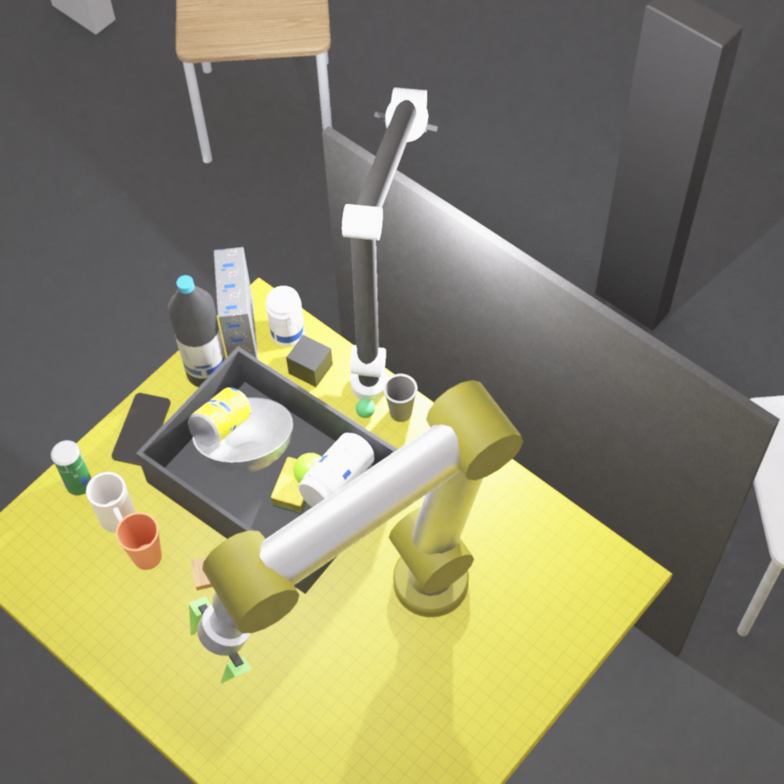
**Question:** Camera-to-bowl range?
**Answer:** around 9.1ft

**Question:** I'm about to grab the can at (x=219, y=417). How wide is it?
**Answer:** around 0.2ft

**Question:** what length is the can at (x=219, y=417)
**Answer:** around 0.4ft

